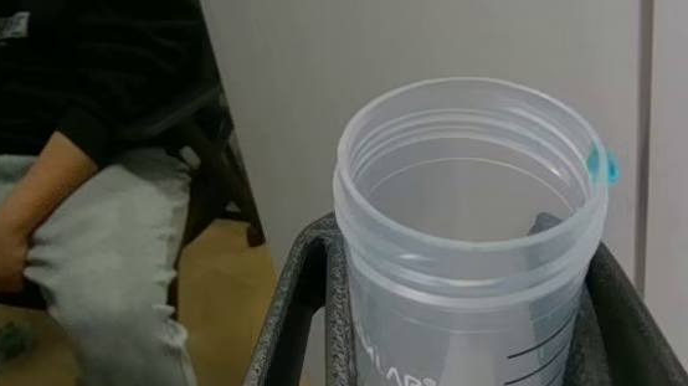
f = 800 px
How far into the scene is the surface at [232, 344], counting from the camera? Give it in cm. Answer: approximately 190.9 centimeters
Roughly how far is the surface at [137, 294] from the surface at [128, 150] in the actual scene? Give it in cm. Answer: approximately 26.6 centimeters
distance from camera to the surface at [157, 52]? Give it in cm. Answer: approximately 116.7 centimeters
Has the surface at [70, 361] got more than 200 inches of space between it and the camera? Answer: no
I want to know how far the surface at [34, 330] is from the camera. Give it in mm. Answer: approximately 2024 millimeters
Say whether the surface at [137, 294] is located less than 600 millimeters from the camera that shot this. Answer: no
